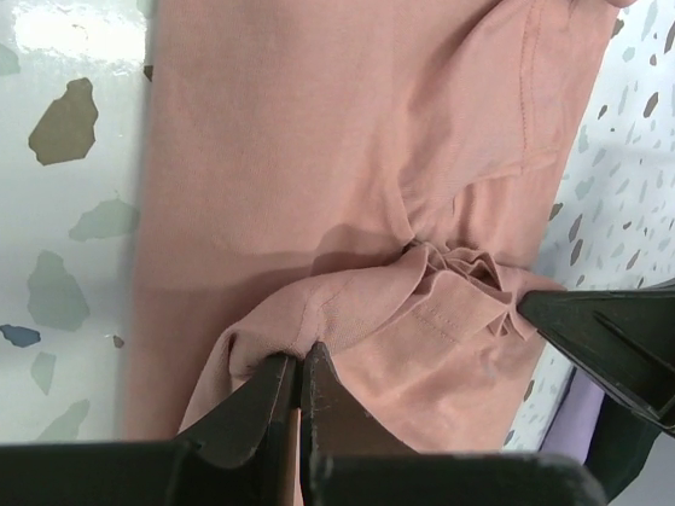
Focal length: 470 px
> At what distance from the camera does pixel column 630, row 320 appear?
about 0.238m
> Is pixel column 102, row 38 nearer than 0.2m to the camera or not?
yes
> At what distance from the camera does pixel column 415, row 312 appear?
about 0.213m
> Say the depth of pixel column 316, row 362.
about 0.115m
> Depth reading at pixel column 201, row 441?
about 0.070m
